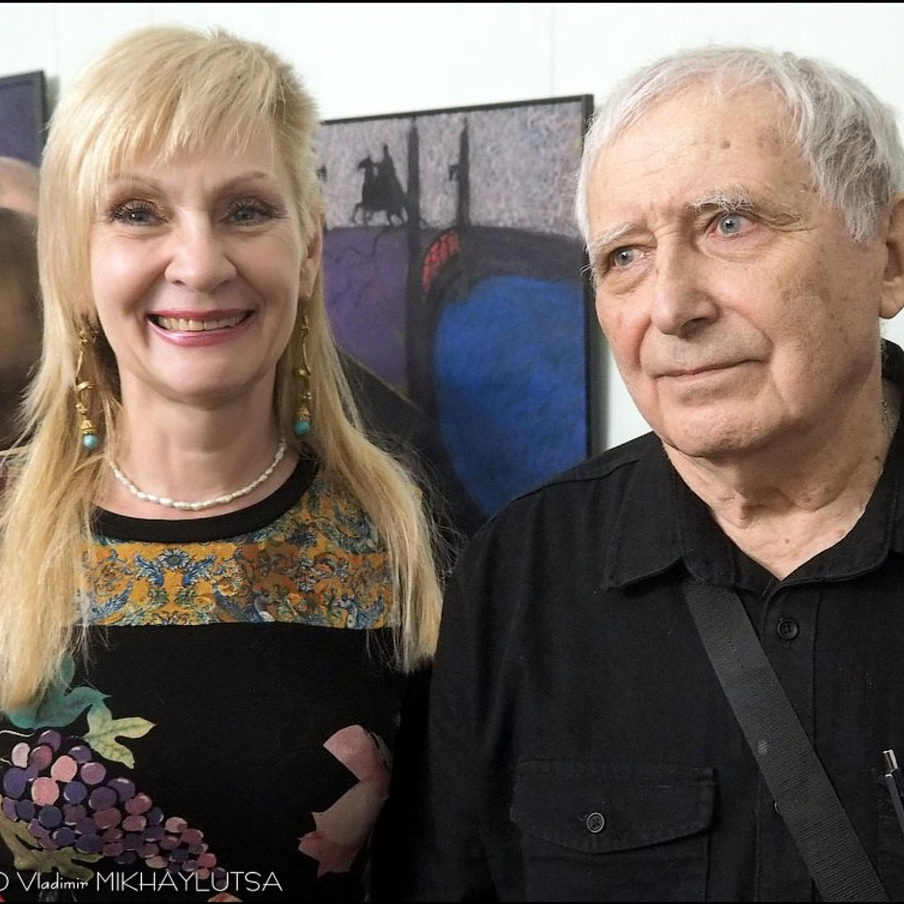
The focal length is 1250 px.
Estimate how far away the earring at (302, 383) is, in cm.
84.5
